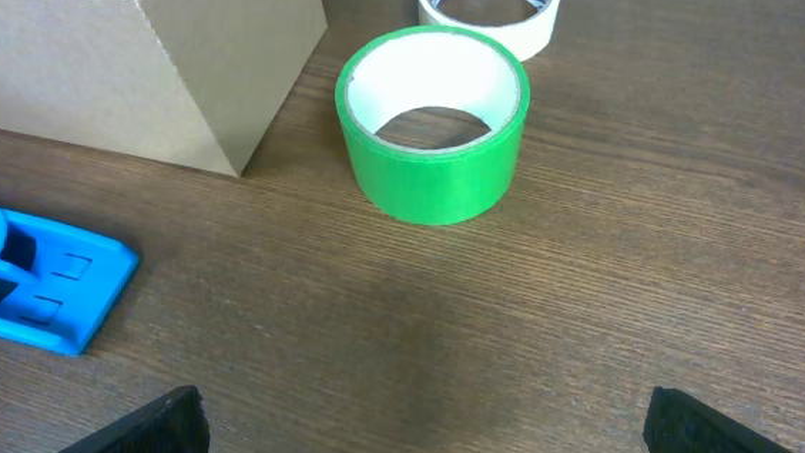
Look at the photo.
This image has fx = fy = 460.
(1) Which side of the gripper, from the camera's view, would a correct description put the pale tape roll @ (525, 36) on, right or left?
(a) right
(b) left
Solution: a
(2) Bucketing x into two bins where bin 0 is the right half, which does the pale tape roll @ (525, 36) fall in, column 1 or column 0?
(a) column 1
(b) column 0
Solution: b
